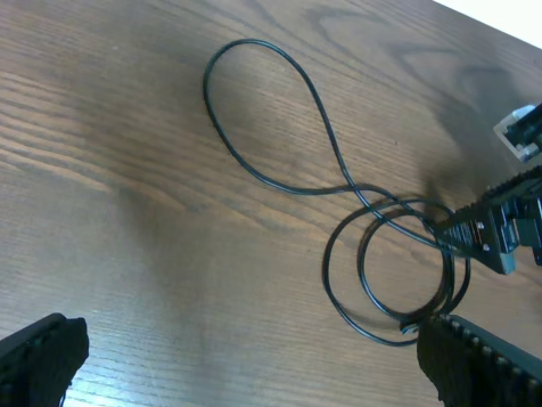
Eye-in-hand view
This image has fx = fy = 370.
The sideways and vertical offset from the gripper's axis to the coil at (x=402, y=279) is 153 mm to the right and 166 mm down.
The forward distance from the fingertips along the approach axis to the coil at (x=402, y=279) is 240 mm.
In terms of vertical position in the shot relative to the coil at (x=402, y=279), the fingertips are further down.
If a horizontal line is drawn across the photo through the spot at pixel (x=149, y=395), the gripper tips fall above it.
